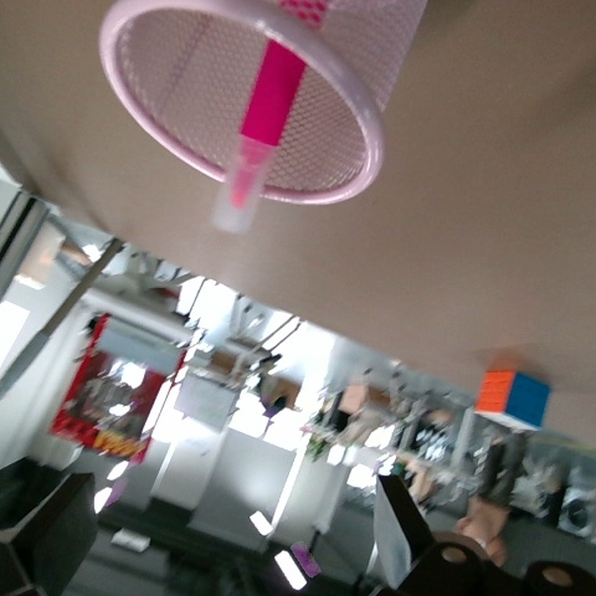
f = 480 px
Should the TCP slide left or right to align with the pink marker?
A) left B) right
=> B
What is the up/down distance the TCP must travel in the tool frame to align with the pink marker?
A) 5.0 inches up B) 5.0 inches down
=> A
